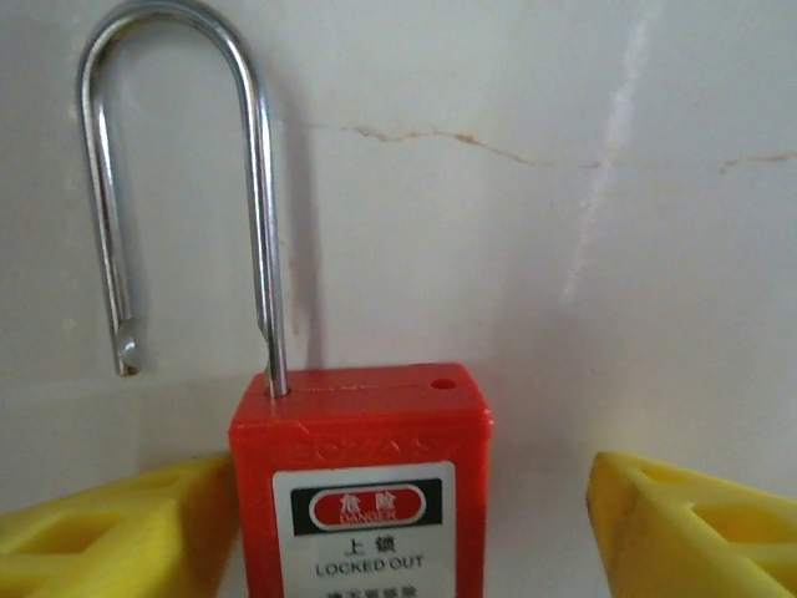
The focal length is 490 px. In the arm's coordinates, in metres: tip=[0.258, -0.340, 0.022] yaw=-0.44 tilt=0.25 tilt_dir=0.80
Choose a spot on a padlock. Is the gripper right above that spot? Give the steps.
Padlock: pixel (361, 498)
Going straight down, the gripper lands at: (407, 480)
Gap right in the image ≈ -0.009 m
Gap up in the image ≈ 0.009 m (measured in the arm's xy plane; from this camera angle, the point appears below the landing spot)
Image right, in the arm's axes = (cos(yaw), sin(yaw)) = (cos(-0.44), sin(-0.44)) = (0.905, -0.426)
Image up, in the arm's axes = (-sin(yaw), cos(yaw)) = (0.426, 0.905)
Move = gap right · image right + gap up · image up = -0.009 · (0.905, -0.426) + 0.009 · (0.426, 0.905) = (-0.004, 0.012) m
New position = tip + move = (0.258, -0.340) + (-0.004, 0.012) = (0.254, -0.328) m
Length of the move = √((-0.004)² + 0.012²) = 0.013 m
Lined up (within 0.02 m)? 0.013 < 0.02, so yes
